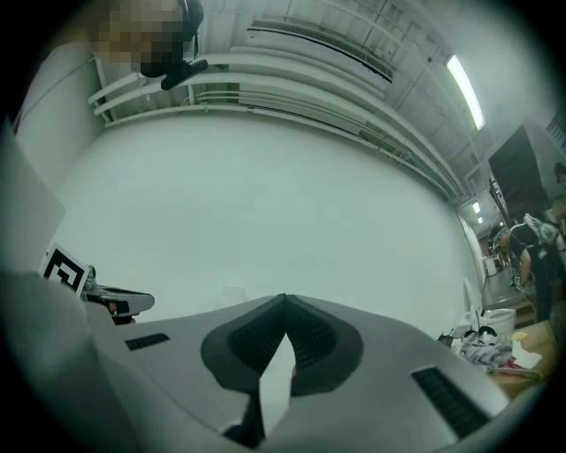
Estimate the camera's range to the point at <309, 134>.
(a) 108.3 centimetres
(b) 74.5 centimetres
(a)
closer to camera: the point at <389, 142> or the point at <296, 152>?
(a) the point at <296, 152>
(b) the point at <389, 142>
(a)
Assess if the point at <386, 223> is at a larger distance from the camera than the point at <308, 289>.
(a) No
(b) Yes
(b)
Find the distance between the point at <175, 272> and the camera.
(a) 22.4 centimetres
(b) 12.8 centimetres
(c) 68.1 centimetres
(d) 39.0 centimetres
(d)
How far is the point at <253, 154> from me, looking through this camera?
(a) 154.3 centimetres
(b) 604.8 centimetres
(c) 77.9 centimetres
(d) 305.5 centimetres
(c)
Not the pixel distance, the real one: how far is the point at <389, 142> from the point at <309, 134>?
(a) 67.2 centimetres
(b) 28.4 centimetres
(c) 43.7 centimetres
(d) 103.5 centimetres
(d)
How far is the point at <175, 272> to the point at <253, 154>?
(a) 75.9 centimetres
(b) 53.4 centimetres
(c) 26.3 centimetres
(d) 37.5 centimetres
(a)
